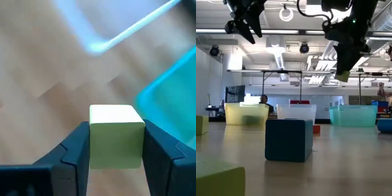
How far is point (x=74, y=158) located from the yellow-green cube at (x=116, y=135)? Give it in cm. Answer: approximately 3.1 cm
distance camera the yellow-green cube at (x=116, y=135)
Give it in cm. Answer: approximately 8.9 cm
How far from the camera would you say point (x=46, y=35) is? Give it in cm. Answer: approximately 26.0 cm
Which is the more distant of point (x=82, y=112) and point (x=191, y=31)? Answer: point (x=191, y=31)
